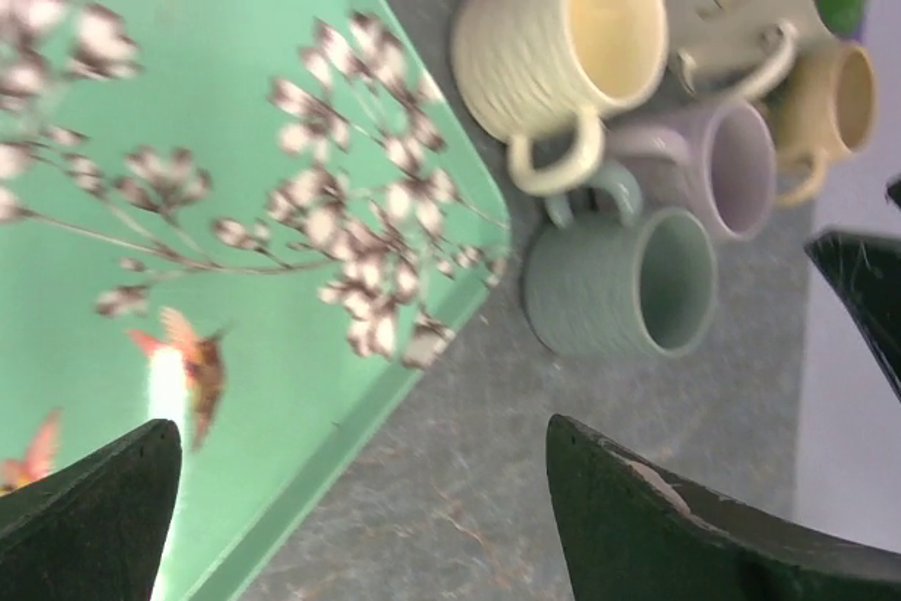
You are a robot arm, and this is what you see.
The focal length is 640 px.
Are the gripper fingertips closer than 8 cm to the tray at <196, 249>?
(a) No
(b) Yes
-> (a) No
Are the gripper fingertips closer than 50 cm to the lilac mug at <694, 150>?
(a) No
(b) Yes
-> (b) Yes
